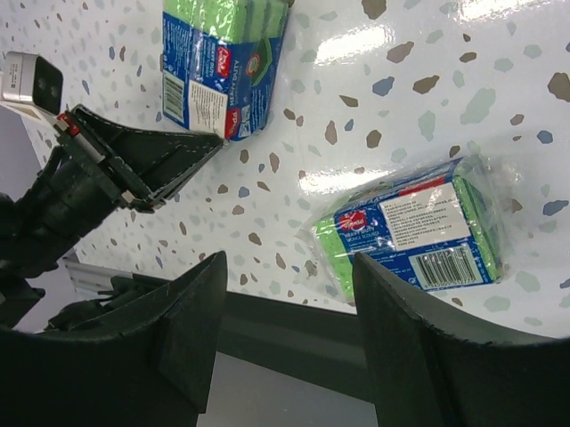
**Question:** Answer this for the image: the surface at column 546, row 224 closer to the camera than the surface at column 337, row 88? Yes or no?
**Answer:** Yes

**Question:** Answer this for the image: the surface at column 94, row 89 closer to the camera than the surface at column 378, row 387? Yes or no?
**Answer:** No

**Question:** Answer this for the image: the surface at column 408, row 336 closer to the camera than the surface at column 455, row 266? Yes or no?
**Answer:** Yes

